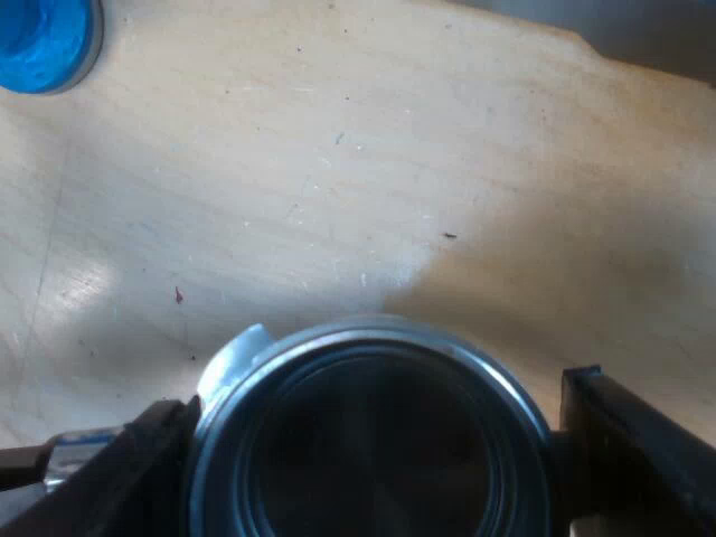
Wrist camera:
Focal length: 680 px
| camera range to the wooden table @ 335,168 | 9.4 in |
| camera-to-round silver metal holder @ 369,333 distance | 4.7 in |
| sensor-to-spot at pixel 603,332 distance | 8.9 in |
| camera range to the spot at pixel 499,229 | 9.1 in |
| the spot at pixel 502,143 depth value | 9.0 in |
| the spot at pixel 208,172 range from camera | 9.8 in |
